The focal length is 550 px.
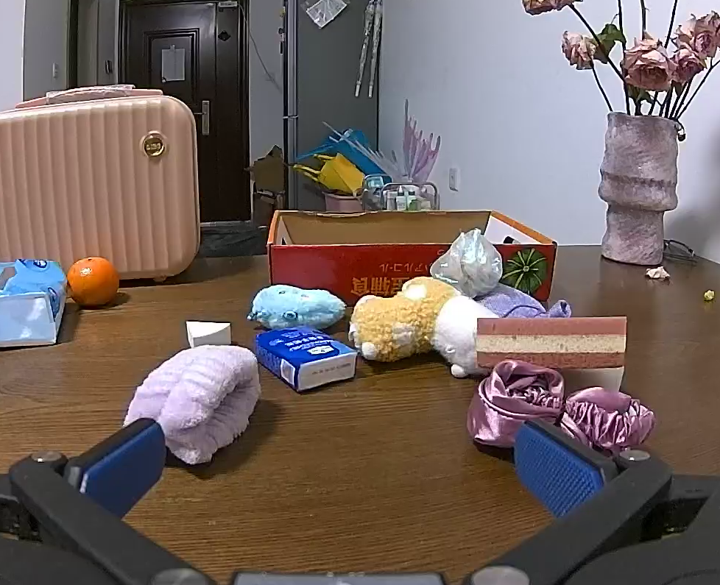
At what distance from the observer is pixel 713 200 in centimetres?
86.3

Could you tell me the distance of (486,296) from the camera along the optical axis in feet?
1.664

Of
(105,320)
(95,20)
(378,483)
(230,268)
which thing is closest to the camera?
(378,483)

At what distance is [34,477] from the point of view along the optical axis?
81mm

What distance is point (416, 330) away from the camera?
455 millimetres

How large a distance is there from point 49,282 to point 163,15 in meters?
4.699

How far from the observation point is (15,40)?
2.199m

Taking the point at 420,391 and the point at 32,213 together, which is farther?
the point at 32,213

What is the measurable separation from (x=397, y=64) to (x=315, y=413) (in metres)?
2.768

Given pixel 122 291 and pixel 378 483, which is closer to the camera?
pixel 378 483

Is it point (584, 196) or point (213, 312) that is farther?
point (584, 196)

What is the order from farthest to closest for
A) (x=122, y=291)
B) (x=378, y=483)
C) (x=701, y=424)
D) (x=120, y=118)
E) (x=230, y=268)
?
(x=230, y=268), (x=122, y=291), (x=120, y=118), (x=701, y=424), (x=378, y=483)

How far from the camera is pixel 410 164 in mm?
2705

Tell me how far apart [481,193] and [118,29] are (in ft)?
13.047

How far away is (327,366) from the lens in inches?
16.52

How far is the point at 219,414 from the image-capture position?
1.115ft

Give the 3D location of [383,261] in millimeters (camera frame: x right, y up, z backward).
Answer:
(25, 33, -592)

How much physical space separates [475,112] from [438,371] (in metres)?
1.664

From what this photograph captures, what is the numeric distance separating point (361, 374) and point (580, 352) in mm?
187

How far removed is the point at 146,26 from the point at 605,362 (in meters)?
5.041

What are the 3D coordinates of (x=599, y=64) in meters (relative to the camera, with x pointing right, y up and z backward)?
(0.585, 0.551, -1.167)

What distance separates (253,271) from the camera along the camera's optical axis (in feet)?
2.426

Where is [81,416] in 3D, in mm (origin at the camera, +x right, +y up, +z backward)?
(-205, -92, -363)
